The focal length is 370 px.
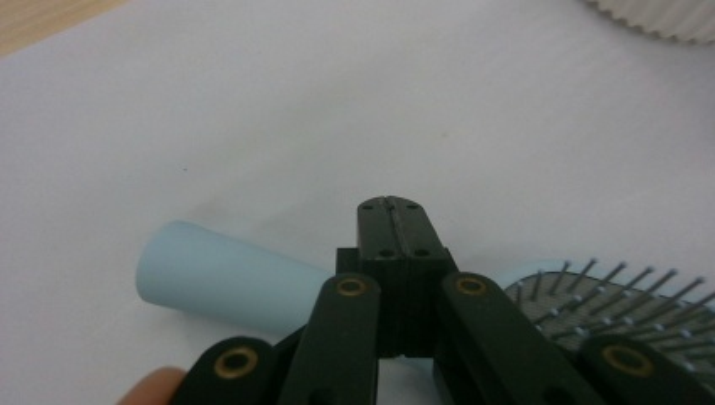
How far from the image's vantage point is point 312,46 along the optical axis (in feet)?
0.61

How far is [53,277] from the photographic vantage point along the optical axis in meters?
0.15

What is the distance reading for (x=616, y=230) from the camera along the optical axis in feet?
0.47

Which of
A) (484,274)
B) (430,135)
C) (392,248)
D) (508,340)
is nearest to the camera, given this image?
(508,340)

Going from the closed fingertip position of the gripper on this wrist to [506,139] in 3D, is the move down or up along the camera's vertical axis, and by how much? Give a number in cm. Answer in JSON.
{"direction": "up", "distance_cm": 3.5}

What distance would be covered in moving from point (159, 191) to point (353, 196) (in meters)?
0.09

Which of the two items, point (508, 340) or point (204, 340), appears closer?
point (508, 340)

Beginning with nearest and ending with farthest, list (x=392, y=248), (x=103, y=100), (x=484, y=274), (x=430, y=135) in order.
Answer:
1. (x=392, y=248)
2. (x=484, y=274)
3. (x=430, y=135)
4. (x=103, y=100)

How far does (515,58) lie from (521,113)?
31 mm

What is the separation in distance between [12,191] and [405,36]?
203 millimetres

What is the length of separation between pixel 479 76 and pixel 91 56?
0.675 ft

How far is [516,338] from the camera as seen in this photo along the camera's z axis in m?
0.06

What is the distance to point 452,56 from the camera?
17.7cm

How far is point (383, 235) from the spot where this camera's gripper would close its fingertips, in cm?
2.9

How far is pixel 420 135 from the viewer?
0.16 metres

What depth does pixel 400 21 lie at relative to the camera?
188 millimetres

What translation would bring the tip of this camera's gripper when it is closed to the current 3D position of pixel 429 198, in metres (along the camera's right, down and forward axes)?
(0.020, -0.009, 0.040)

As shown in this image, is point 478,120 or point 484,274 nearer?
point 484,274

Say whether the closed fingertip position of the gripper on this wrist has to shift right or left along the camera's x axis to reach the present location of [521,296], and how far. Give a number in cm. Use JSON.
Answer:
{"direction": "right", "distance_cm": 3.5}

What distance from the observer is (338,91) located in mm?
175

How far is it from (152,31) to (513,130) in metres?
0.20

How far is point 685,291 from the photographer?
0.13m

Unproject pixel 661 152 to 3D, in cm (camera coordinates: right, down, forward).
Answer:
(12.7, -2.1, 15.2)

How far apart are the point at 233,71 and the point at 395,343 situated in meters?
0.16

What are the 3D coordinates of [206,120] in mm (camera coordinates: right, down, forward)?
(-73, -40, 176)

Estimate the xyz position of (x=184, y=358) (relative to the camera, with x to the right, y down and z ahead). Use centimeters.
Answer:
(-6.6, 6.0, 13.9)

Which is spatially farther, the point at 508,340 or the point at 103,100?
the point at 103,100
